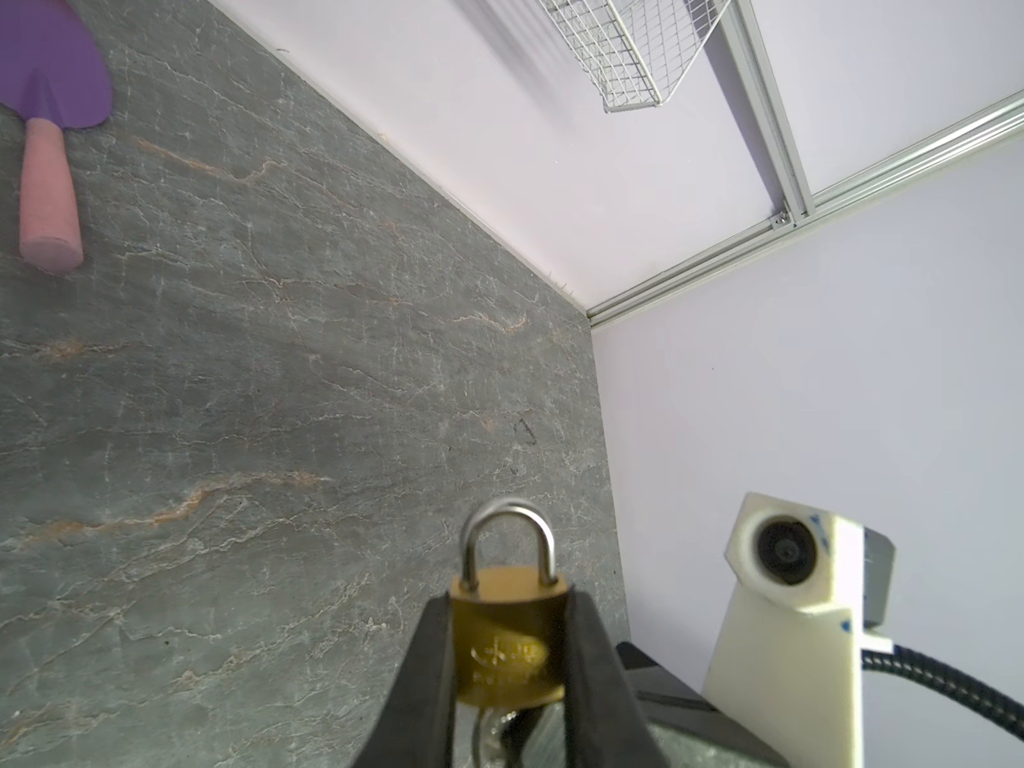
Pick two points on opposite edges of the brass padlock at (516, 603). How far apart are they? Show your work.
Real span ≈ 2.3 cm
Edges: (451, 601), (565, 606)
Span in pixels = √((565 - 451)² + (606 - 601)²) = 114 px
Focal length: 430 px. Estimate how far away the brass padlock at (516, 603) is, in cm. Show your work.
Distance = focal length · real span / span in pixels = 430 · 2.3 / 114 = 8.7 cm
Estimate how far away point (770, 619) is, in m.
0.14
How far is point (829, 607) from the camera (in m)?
0.13
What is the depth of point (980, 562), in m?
0.48
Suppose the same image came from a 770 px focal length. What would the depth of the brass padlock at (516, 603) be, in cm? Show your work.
Distance = focal length · real span / span in pixels = 770 · 2.3 / 114 = 15.5 cm
